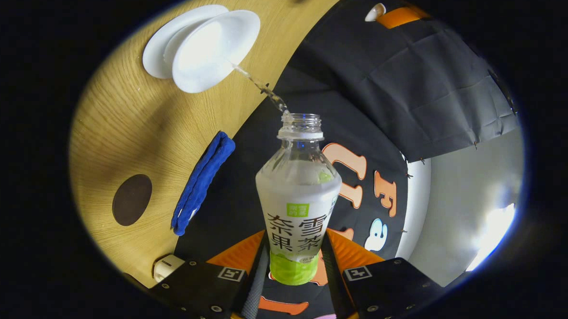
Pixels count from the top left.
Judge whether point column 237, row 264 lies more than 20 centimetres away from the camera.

No.

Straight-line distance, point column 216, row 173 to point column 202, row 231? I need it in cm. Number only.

25.7

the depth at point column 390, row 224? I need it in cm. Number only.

79.6

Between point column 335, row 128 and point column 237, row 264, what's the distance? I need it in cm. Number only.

81.1

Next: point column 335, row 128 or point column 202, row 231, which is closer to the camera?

point column 202, row 231

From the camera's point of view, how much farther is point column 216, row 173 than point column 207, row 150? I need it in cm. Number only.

18.3

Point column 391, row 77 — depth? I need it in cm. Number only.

69.0

